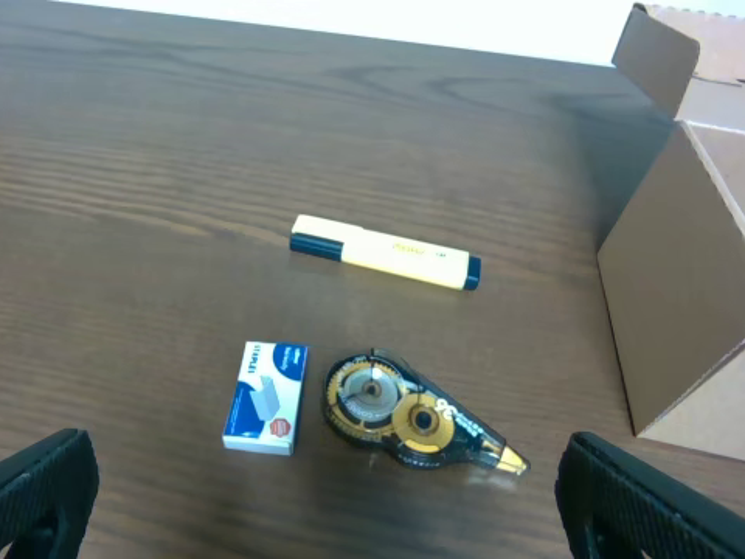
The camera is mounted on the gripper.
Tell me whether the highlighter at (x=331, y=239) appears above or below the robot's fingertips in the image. above
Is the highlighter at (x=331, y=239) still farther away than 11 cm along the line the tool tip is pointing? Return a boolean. true
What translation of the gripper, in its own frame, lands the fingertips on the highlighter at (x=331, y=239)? right 0.5 cm; down 4.1 cm; forward 21.7 cm
